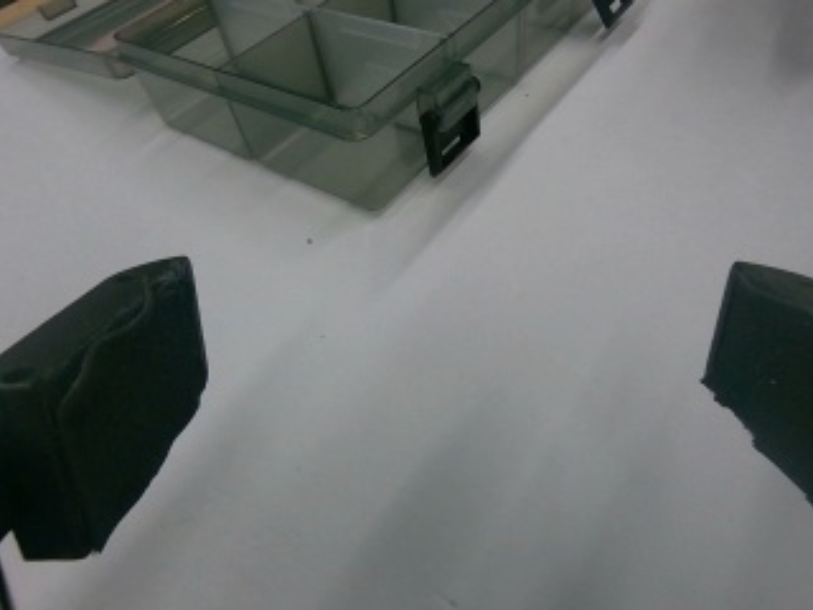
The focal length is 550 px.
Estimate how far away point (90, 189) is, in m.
0.223
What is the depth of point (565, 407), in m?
0.140
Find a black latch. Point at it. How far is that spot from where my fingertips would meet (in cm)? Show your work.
Where the fingertips would meet: at (466, 336), depth ≈ 11.2 cm
Black latch: at (448, 108), depth ≈ 17.9 cm
Ahead = object depth − fingertip depth = 17.9 − 11.2 = 6.7 cm
Right of the fingertips ≈ 0.1 cm
Down from the fingertips ≈ -7.1 cm
Straight-line distance = √(ahead² + right² + down²) = √(6.7² + 0.1² + (-7.1)²) = 9.8 cm
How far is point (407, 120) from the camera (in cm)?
17.6
